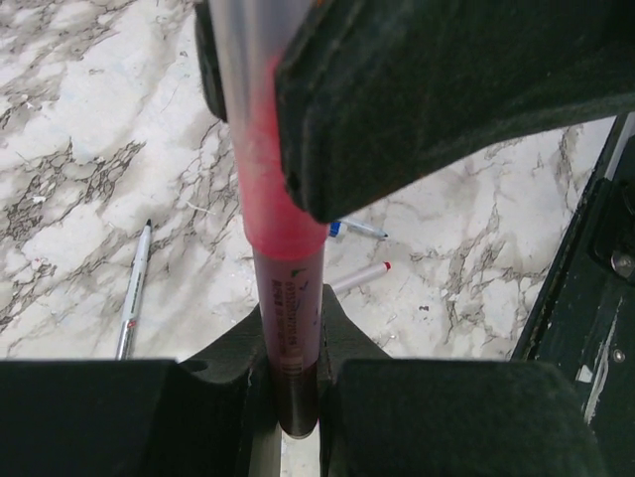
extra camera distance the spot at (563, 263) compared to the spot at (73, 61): 5.7 cm
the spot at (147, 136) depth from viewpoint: 33.7 cm
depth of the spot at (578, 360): 36.9 cm
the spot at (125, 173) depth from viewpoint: 32.3 cm
